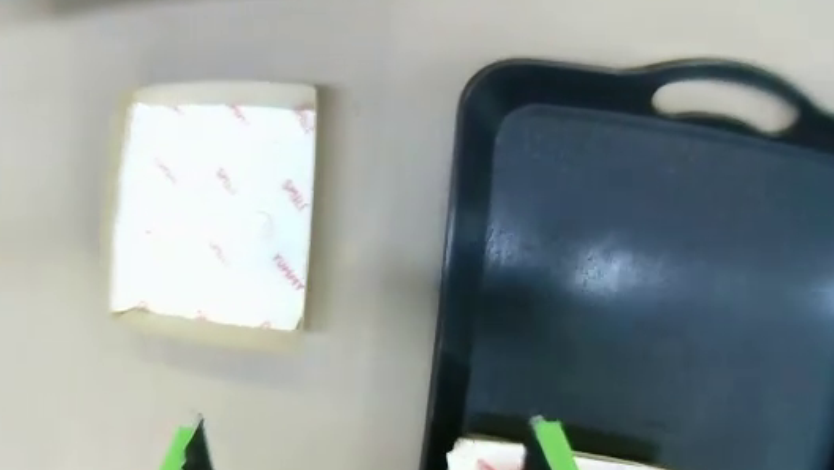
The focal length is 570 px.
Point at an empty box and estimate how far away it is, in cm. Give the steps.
Pixel: (215, 208)
Edges: (201, 340), (216, 81)
Span in the image = sqrt((216 - 201)**2 + (340 - 81)**2) = 259 px
True span ~ 16.4 cm
Distance = focal length * true span / span in the image = 570 * 16.4 / 259 = 36.1 cm
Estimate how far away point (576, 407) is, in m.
0.299
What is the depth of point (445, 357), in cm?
29.5
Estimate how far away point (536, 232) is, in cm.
29.1
